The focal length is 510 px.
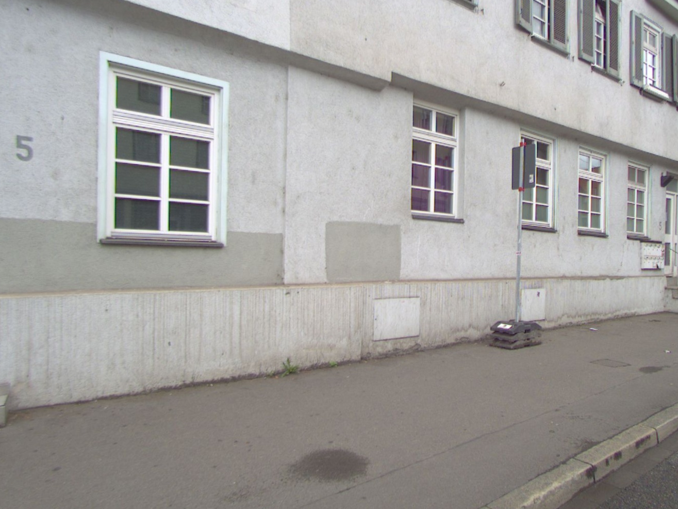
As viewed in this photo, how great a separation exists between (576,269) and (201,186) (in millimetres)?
7311

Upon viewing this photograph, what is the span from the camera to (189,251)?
212 inches

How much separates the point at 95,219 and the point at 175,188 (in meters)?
0.80

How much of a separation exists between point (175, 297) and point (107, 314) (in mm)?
600

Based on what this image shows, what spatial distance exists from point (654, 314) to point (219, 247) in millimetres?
9953

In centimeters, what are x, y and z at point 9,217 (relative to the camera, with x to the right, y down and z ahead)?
(-275, -30, 456)

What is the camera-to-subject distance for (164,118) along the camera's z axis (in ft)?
17.5

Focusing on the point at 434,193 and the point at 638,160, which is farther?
the point at 638,160

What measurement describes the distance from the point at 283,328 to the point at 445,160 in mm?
3922

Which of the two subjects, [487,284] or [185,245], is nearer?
[185,245]

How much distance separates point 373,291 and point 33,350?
3.62 metres

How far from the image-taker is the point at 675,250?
1254cm

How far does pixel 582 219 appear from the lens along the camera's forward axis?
9.89 meters

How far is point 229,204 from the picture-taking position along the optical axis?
5621 millimetres

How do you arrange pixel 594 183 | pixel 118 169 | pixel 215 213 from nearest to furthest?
1. pixel 118 169
2. pixel 215 213
3. pixel 594 183

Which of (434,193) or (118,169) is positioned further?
(434,193)

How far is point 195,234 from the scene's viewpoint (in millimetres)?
5472

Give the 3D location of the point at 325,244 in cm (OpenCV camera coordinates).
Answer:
(-16, -12, 626)

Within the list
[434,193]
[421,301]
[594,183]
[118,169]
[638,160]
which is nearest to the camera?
[118,169]

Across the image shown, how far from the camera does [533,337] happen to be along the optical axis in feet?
24.5

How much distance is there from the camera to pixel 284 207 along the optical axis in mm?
5983

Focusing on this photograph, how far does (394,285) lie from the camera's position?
22.2 ft

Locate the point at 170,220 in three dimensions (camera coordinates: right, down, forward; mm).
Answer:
(-1710, -337, 5405)
